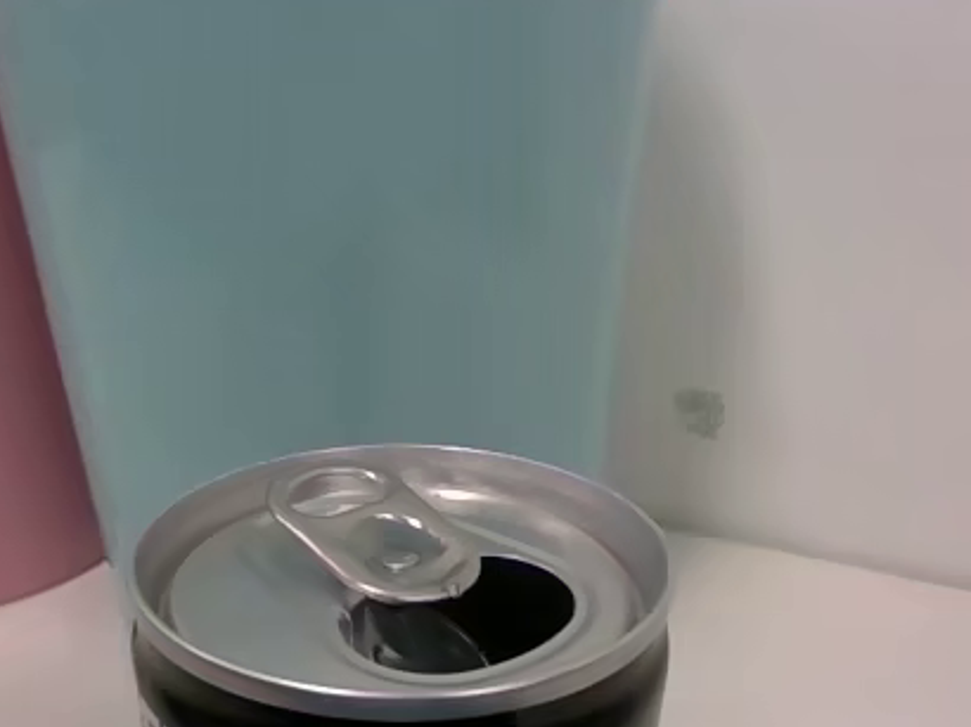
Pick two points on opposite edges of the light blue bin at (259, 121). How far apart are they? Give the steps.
Actual size ≈ 13.5 cm
Opposite edges: (22, 189), (643, 70)
Apparent size = √((643 - 22)² + (189 - 70)²) = 632 px
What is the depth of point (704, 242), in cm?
30.4
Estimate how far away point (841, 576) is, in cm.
32.6
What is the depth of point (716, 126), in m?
0.286
